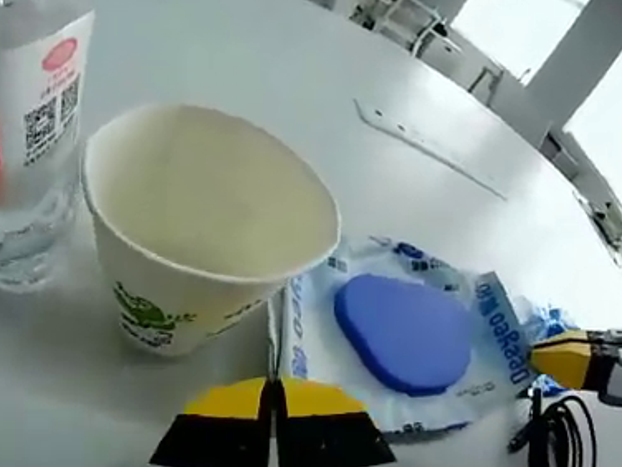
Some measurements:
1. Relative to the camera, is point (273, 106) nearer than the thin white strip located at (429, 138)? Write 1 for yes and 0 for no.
1
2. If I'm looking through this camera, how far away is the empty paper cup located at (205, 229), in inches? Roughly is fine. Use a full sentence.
From the lens, the empty paper cup located at (205, 229) is about 5 in away.
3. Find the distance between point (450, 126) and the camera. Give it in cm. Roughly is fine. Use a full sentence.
In this image, the depth of point (450, 126) is roughly 56 cm.
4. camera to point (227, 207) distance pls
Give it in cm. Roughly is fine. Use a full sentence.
The depth of point (227, 207) is 12 cm.
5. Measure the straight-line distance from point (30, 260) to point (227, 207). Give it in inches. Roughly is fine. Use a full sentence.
The vector from point (30, 260) to point (227, 207) has a length of 3 in.
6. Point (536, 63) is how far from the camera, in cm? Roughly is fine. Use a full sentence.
Relative to the camera, point (536, 63) sits at a depth of 256 cm.
